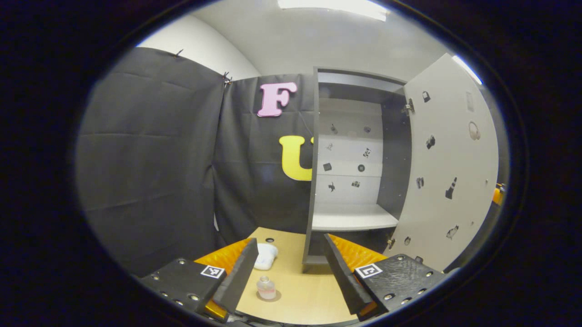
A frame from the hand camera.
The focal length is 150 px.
What's the 3D distance the spot at pixel 283,238 to the spot at pixel 201,94? Roughly is fine. Don't use digits.
Answer: one hundred forty centimetres
Distance from camera: which is greater, the spot at pixel 201,94 or the spot at pixel 259,245?
Answer: the spot at pixel 201,94
Tell me the distance from the viewpoint to the spot at pixel 291,106. Roughly is fine. Don't use digits.
Answer: ninety-nine centimetres
I want to know how far the spot at pixel 356,113 is from the spot at pixel 230,158. Roughly is fine. Don't use digits.
Answer: ninety-one centimetres
Report the depth value at the spot at pixel 193,202. Roughly is fine. Don't use digits.
Answer: eighty-one centimetres
Is the camera closer to the spot at pixel 356,113 than to the spot at pixel 283,238? Reply YES or NO.
Answer: YES
